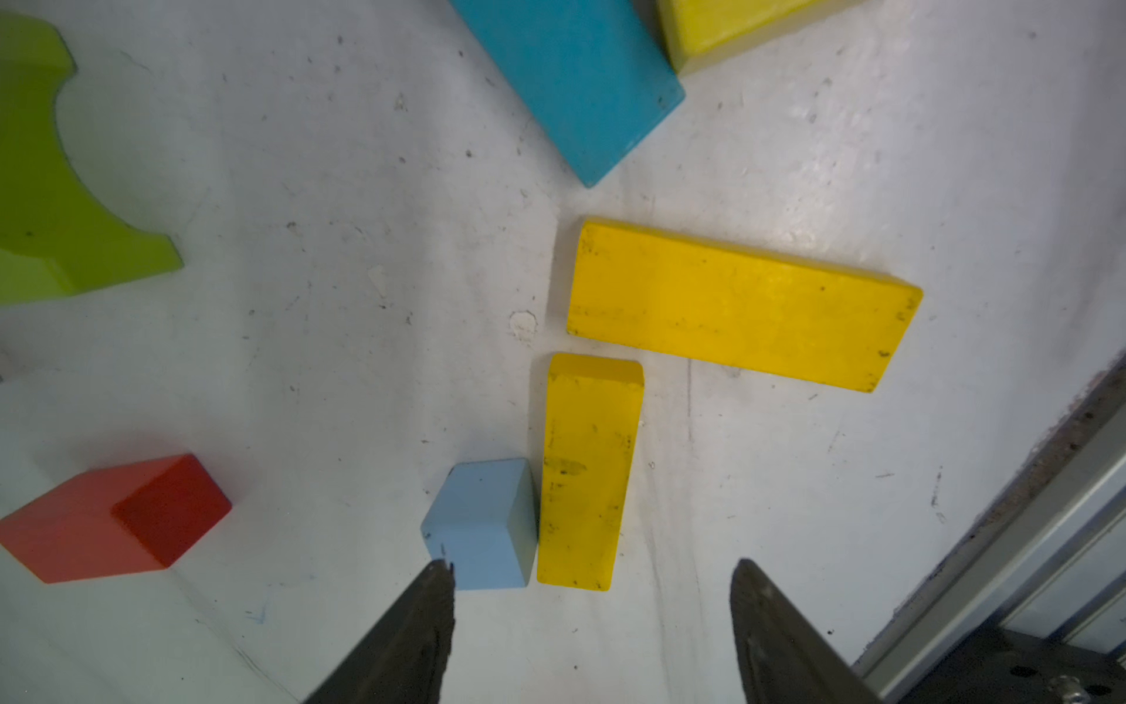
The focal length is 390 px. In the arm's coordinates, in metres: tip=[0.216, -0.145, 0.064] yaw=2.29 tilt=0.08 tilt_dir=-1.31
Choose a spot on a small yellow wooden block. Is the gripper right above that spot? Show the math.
Small yellow wooden block: at (596, 389)
Going straight down, the gripper lands at: (589, 466)
Offset right in the picture ~ 0.002 m
Offset up in the picture ~ 0.027 m
Picture right, in the arm's axes = (cos(yaw), sin(yaw)) = (cos(2.29), sin(2.29)) = (-0.659, 0.752)
Picture up, in the arm's axes = (-sin(yaw), cos(yaw)) = (-0.752, -0.659)
Move = offset right * picture right + offset up * picture up = 0.002 * (-0.659, 0.752) + 0.027 * (-0.752, -0.659) = (-0.022, -0.016) m
New position = tip + move = (0.216, -0.145) + (-0.022, -0.016) = (0.194, -0.161) m
Length of the move = sqrt((-0.022)**2 + (-0.016)**2) = 0.027 m
Lined up (within 0.02 m)? 0.027 >= 0.02, so no
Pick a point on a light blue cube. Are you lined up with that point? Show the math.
Light blue cube: at (478, 524)
Going straight down, the gripper lands at: (589, 466)
Offset right in the picture ~ -0.034 m
Offset up in the picture ~ -0.011 m
Picture right, in the arm's axes = (cos(yaw), sin(yaw)) = (cos(2.29), sin(2.29)) = (-0.659, 0.752)
Picture up, in the arm's axes = (-sin(yaw), cos(yaw)) = (-0.752, -0.659)
Move = offset right * picture right + offset up * picture up = -0.034 * (-0.659, 0.752) + (-0.011) * (-0.752, -0.659) = (0.031, -0.018) m
New position = tip + move = (0.216, -0.145) + (0.031, -0.018) = (0.247, -0.163) m
Length of the move = sqrt(0.031**2 + (-0.018)**2) = 0.036 m
Lined up (within 0.02 m)? 0.036 >= 0.02, so no
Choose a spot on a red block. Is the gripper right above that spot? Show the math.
Red block: at (119, 521)
Going straight down, the gripper lands at: (589, 466)
Offset right in the picture ~ -0.159 m
Offset up in the picture ~ -0.018 m
Picture right, in the arm's axes = (cos(yaw), sin(yaw)) = (cos(2.29), sin(2.29)) = (-0.659, 0.752)
Picture up, in the arm's axes = (-sin(yaw), cos(yaw)) = (-0.752, -0.659)
Move = offset right * picture right + offset up * picture up = -0.159 * (-0.659, 0.752) + (-0.018) * (-0.752, -0.659) = (0.118, -0.108) m
New position = tip + move = (0.216, -0.145) + (0.118, -0.108) = (0.334, -0.253) m
Length of the move = sqrt(0.118**2 + (-0.108)**2) = 0.160 m
Lined up (within 0.02 m)? 0.160 >= 0.02, so no
